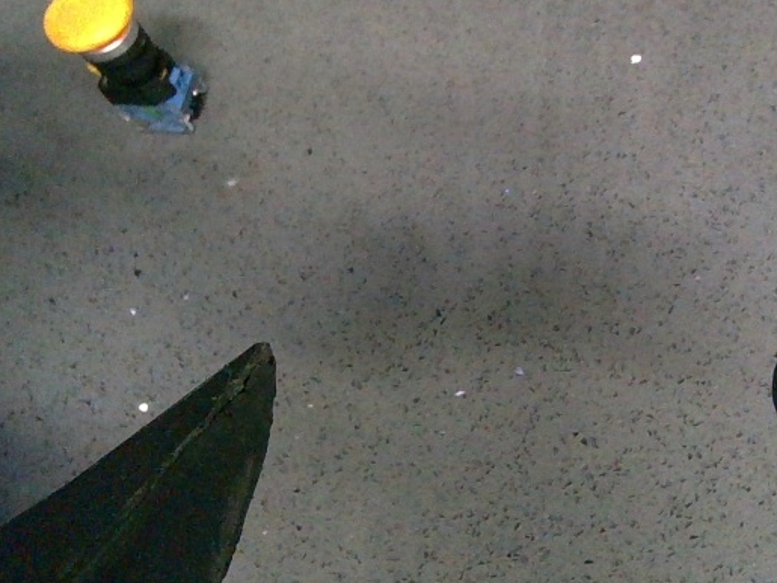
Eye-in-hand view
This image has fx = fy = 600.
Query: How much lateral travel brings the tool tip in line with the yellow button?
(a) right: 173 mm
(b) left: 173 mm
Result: b
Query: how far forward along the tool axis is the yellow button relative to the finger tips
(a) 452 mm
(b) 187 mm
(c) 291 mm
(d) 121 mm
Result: b
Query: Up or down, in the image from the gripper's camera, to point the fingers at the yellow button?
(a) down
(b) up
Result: b
